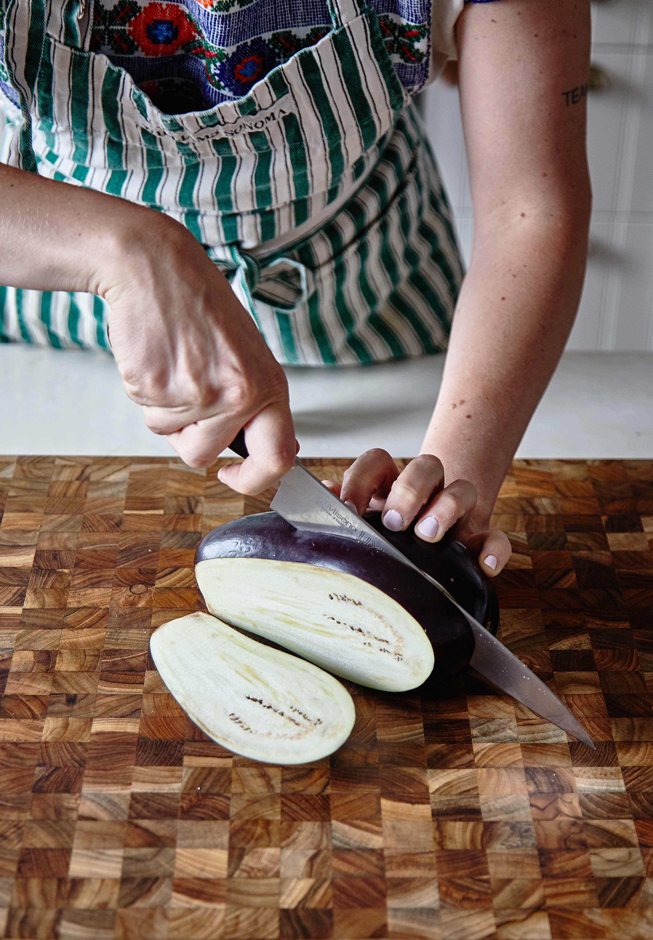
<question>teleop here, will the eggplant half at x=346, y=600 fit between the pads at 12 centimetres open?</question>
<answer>Yes.</answer>
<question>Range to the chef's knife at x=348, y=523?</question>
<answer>65.7 centimetres.</answer>
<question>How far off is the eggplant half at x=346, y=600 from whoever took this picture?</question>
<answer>64.9 centimetres.</answer>
